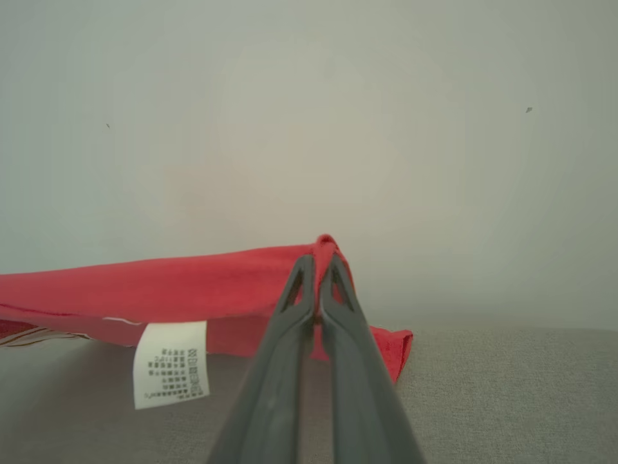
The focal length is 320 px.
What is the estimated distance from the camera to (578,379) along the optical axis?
0.286m

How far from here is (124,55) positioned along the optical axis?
16.77 inches

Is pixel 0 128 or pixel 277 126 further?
pixel 0 128

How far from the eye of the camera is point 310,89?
0.403 m

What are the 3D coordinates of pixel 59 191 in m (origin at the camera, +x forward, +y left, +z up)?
(0.548, 0.422, 0.069)

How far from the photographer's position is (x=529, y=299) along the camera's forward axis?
1.587ft

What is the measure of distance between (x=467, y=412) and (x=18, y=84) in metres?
0.715

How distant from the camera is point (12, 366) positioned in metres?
0.386

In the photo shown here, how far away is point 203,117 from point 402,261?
36.1 centimetres

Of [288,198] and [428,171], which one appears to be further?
[288,198]

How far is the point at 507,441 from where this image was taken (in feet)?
0.792

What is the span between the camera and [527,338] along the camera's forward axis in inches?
13.42

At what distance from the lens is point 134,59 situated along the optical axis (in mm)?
426

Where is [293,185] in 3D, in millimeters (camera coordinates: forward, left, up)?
(467, 23, 68)

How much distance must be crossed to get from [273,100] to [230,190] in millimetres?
149

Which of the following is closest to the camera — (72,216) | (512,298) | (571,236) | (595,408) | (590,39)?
(595,408)

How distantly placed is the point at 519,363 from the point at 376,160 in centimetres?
29.0
